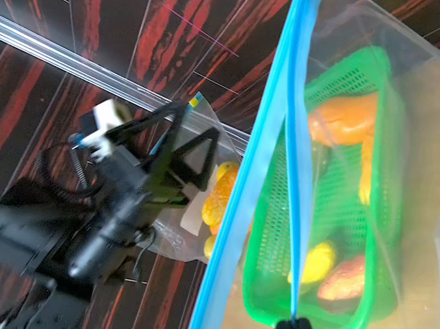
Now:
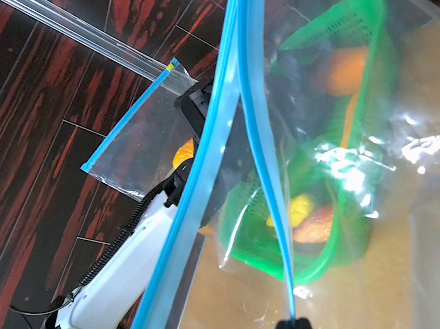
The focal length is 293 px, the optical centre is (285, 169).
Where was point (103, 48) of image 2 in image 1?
[125, 93]
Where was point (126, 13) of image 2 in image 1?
[148, 62]
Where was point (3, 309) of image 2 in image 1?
out of view
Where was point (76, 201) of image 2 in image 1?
hidden
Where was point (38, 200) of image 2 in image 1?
hidden
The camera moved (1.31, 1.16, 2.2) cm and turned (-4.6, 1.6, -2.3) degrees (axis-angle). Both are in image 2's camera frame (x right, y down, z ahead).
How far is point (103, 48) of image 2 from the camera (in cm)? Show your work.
Same point in image 1: (125, 93)
Lens distortion: small, but non-square pixels can throw off triangulation
Estimated depth ≈ 71.1 cm
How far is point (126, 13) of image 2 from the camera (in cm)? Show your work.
Same point in image 1: (148, 62)
Lens distortion: small, but non-square pixels can throw off triangulation
Estimated depth ≈ 58.8 cm
